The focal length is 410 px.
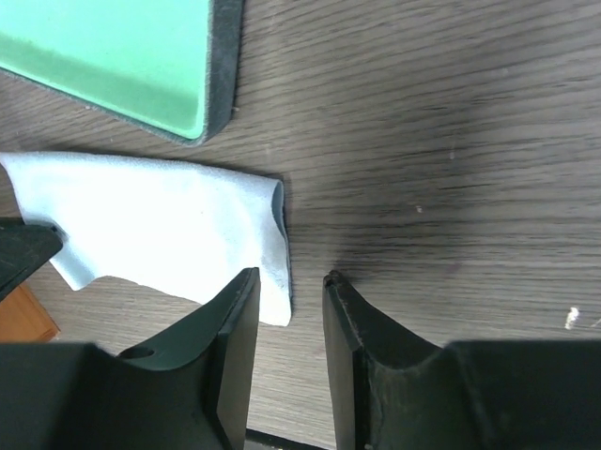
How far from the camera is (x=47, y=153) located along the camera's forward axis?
17.2 cm

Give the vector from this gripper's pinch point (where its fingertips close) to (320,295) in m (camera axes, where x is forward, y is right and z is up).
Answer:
(0.007, 0.012, -0.007)

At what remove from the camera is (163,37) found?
0.13m

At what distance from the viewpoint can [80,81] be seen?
14.2 centimetres

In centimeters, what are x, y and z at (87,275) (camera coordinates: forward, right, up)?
(20.2, -10.7, -2.5)

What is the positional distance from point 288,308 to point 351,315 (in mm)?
68

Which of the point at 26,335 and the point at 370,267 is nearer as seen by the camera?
the point at 370,267

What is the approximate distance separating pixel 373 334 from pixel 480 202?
0.173ft

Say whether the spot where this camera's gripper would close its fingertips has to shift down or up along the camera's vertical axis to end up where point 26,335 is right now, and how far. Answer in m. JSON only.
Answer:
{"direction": "down", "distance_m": 0.053}

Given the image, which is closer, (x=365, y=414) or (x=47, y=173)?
(x=365, y=414)

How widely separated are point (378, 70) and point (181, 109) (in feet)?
0.21

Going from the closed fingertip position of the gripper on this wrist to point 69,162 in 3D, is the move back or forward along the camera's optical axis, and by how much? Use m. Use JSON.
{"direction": "forward", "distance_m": 0.019}

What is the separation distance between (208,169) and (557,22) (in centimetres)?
10.8

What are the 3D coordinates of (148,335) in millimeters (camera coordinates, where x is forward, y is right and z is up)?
(228, -86, -63)

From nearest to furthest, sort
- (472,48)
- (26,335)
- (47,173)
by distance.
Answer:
(472,48)
(47,173)
(26,335)

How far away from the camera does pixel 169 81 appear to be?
5.31 inches

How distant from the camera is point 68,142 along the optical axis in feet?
0.58

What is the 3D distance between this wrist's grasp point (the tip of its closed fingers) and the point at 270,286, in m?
0.01

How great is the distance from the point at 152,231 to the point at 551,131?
0.481 ft

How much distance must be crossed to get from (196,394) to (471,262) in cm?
9.3

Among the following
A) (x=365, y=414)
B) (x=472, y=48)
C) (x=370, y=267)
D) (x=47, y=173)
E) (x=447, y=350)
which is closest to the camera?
(x=447, y=350)

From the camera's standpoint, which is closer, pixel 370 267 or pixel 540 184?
pixel 540 184

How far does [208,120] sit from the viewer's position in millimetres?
120

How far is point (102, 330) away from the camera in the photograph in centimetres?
25.0

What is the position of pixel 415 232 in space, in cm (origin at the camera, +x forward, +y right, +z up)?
(12.6, 3.6, -0.3)

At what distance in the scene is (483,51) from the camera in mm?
96

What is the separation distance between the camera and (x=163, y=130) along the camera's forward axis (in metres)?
0.13
